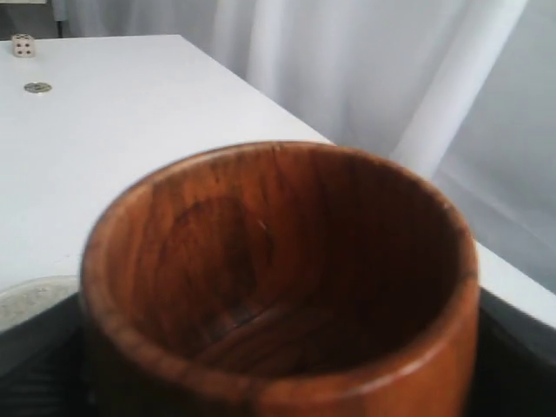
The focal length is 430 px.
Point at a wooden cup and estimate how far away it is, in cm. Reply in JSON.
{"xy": [281, 278], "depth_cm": 12.8}
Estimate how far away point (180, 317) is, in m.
0.111
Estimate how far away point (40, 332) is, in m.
0.078
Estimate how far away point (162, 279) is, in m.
0.106
